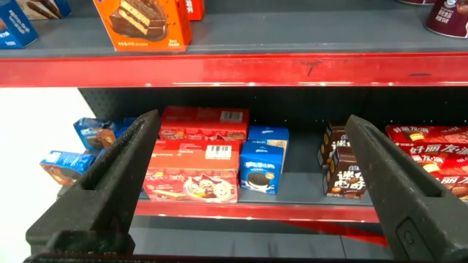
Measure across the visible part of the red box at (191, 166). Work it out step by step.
Real span ≈ 19.1 cm
Opposite edges: (190, 201), (192, 140)
Span in pixels = √((192 − 190)² + (201 − 140)²) = 61 px
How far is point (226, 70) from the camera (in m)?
0.318
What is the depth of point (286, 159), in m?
0.773
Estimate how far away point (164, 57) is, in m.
0.318
